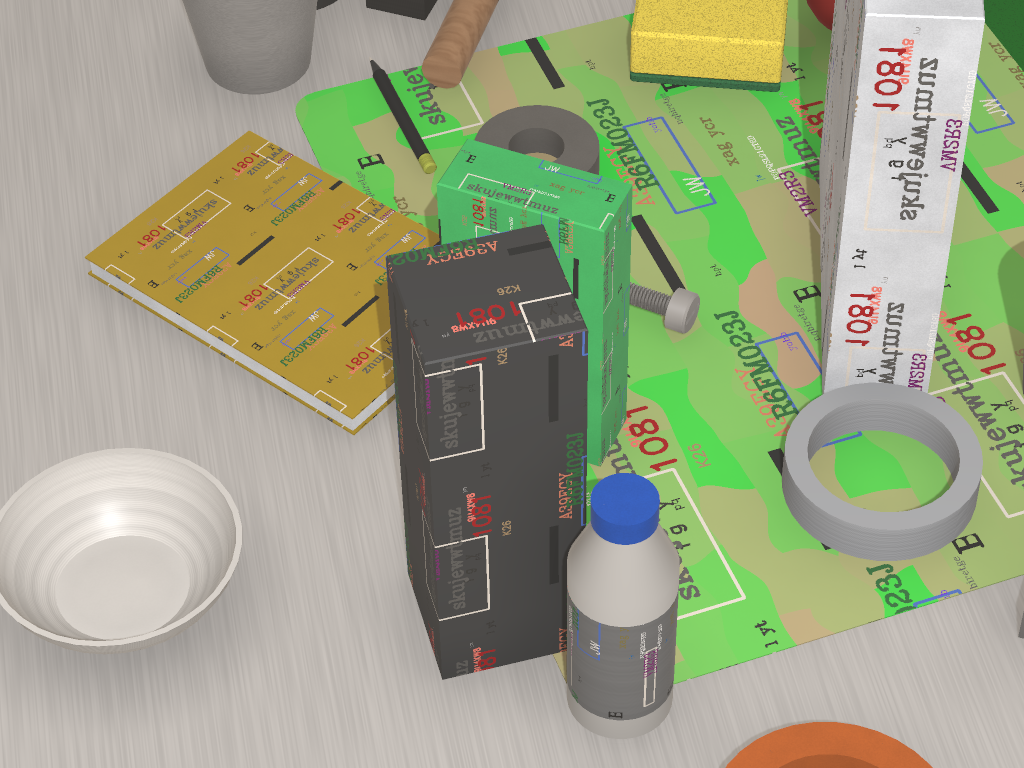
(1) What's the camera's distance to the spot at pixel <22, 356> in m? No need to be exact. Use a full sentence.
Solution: The z-distance from the camera to the spot at pixel <22, 356> is 1.4m.
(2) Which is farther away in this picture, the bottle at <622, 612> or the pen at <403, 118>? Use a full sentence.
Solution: Ranking the bottle at <622, 612> and the pen at <403, 118> by depth, the farther comes out as the pen.
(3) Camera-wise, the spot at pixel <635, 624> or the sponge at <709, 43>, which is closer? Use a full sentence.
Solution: Weighing the spot at pixel <635, 624> against the sponge at <709, 43> for camera distance, the nearer is the spot at pixel <635, 624>.
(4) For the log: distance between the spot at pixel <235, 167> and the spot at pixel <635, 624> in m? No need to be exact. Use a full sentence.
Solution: The vector from the spot at pixel <235, 167> to the spot at pixel <635, 624> has a length of 0.4m.
